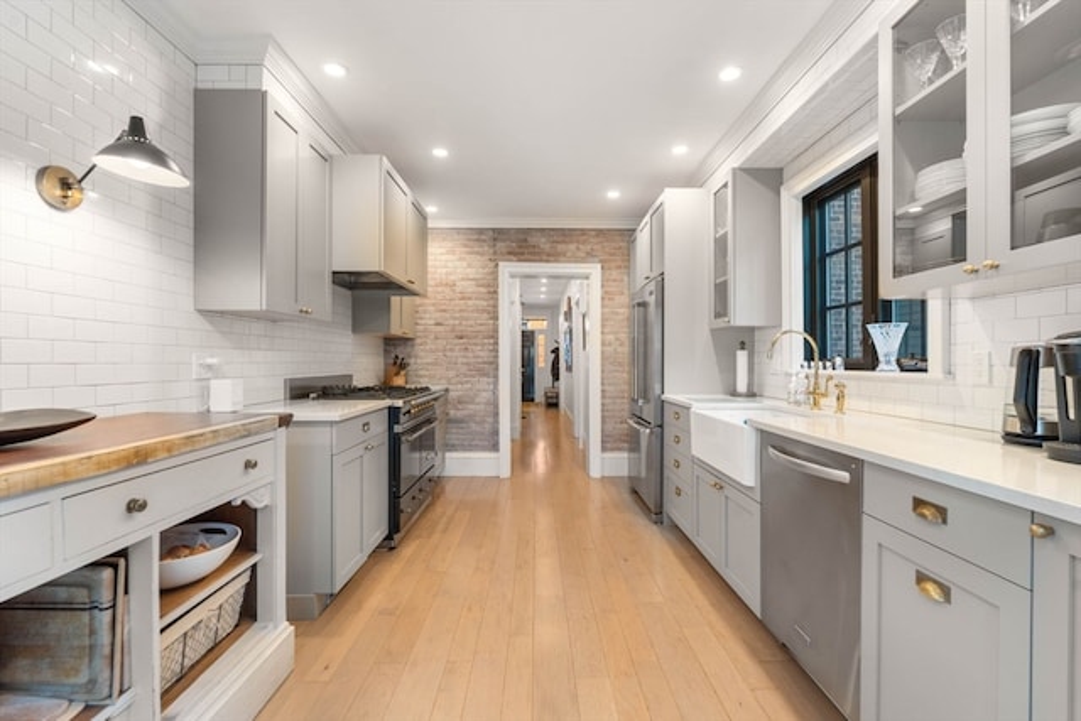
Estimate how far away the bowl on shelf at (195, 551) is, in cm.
149.3
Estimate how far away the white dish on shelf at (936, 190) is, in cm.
147.1
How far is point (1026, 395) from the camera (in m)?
1.305
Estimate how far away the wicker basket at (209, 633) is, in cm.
145.7
